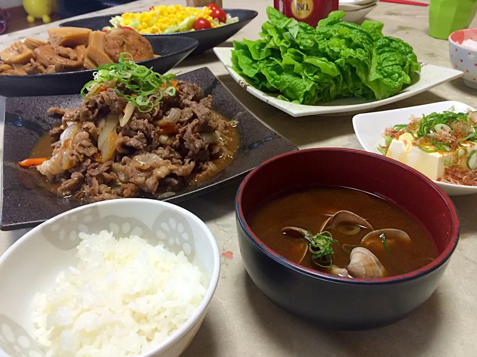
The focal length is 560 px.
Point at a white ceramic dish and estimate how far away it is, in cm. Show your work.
Location: (343, 104)
Opposite edges: (233, 79), (458, 77)
Span in the image = sqrt((458 - 233)^2 + (79 - 77)^2) = 225 px
Real span: about 21.2 cm
Distance = focal length * real span / span in the image = 560 * 21.2 / 225 = 52.8 cm
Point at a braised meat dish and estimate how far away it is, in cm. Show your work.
Location: (136, 136)
Opposite edges: (20, 163), (236, 123)
Span in the image = sqrt((236 - 20)^2 + (163 - 123)^2) = 220 px
Real span: about 17.5 cm
Distance = focal length * real span / span in the image = 560 * 17.5 / 220 = 44.5 cm
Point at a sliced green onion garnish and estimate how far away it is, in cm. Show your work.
Location: (133, 82)
Opposite edges: (93, 74), (175, 92)
Span in the image = sqrt((175 - 93)^2 + (92 - 74)^2) = 84 px
Real span: about 6.9 cm
Distance = focal length * real span / span in the image = 560 * 6.9 / 84 = 46.0 cm
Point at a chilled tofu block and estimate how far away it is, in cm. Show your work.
Location: (420, 158)
Opposite edges: (388, 148), (445, 167)
Span in the image = sqrt((445 - 388)^2 + (167 - 148)^2) = 60 px
Real span: about 4.4 cm
Distance = focal length * real span / span in the image = 560 * 4.4 / 60 = 41.1 cm
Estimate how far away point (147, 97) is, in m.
0.451
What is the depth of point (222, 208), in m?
0.413
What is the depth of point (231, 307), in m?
0.338
